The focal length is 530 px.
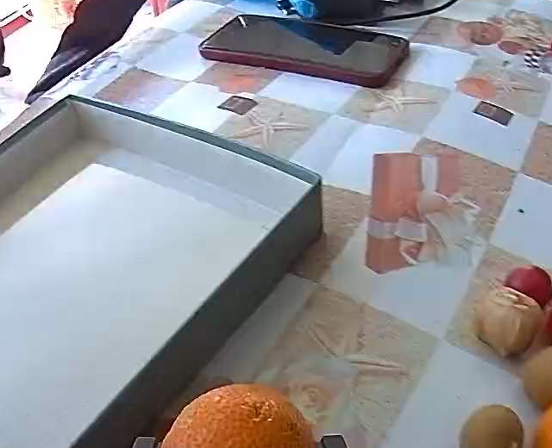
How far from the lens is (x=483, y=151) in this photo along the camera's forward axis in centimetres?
30.8

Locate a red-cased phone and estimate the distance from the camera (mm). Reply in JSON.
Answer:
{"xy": [302, 50], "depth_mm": 405}

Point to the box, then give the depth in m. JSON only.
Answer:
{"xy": [302, 207], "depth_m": 0.244}

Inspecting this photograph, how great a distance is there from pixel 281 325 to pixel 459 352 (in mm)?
80

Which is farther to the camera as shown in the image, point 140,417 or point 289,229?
point 289,229

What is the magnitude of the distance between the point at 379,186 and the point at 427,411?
0.438 feet

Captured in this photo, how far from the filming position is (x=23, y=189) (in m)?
0.33

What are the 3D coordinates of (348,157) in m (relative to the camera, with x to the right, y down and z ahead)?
(0.043, -0.040, 0.314)

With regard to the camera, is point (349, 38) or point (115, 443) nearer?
point (115, 443)

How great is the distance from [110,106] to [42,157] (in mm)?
64

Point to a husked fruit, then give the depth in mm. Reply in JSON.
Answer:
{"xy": [505, 322], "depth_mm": 198}

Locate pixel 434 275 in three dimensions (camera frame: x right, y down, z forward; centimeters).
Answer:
(7.5, 2.3, 24.5)

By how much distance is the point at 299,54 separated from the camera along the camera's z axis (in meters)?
0.40

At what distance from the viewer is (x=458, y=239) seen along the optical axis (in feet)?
0.85

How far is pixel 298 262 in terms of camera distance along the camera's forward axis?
260 mm

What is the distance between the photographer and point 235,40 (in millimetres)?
427

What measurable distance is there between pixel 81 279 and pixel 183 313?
0.210 feet

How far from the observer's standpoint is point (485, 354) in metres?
0.21

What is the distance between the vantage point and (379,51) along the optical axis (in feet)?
1.29

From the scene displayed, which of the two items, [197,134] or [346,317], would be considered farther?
[197,134]
